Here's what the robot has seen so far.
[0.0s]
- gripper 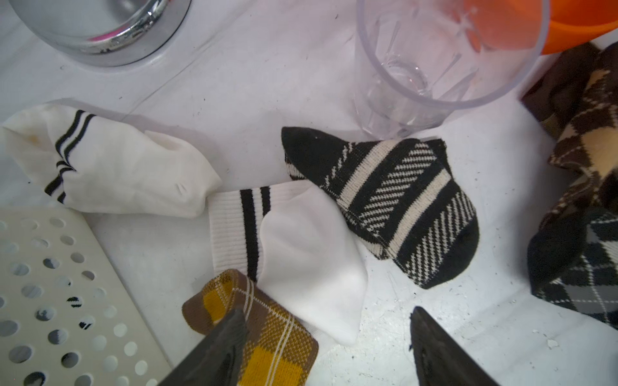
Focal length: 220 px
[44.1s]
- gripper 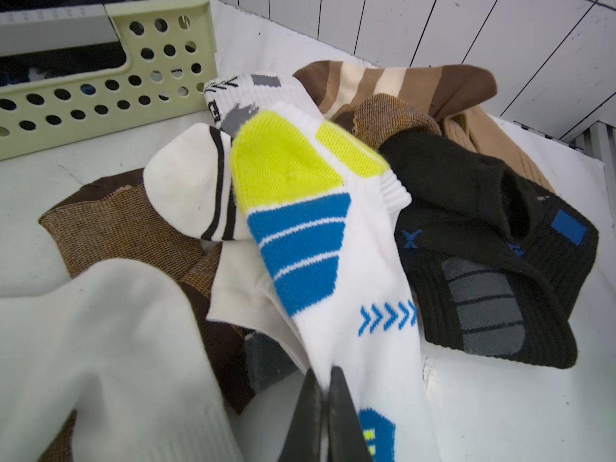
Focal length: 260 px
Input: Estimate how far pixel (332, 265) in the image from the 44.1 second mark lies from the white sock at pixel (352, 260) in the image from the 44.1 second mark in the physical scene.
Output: 0.010 m
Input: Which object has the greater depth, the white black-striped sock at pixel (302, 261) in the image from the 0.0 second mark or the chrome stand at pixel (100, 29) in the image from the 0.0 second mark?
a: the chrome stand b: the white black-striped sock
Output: a
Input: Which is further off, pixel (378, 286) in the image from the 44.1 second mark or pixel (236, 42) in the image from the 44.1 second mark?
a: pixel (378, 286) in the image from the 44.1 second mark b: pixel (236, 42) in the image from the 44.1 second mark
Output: b
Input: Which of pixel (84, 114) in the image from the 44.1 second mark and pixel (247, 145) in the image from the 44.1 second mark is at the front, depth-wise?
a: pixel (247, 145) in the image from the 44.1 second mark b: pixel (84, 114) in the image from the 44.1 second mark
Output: a
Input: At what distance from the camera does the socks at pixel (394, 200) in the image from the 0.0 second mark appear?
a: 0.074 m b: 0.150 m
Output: b
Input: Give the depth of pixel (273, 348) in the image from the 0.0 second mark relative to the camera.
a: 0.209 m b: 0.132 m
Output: b
